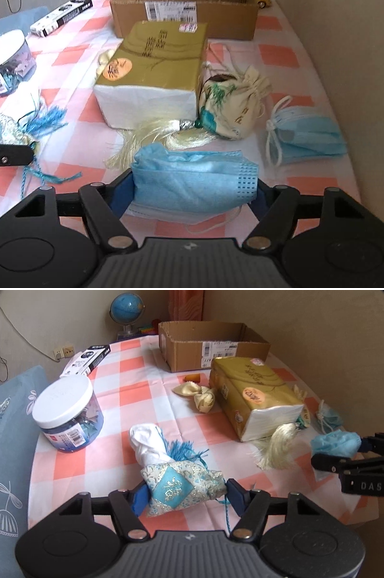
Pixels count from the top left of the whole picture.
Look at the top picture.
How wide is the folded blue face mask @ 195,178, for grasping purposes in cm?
4.2 centimetres
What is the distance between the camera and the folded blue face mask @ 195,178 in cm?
11.7 centimetres
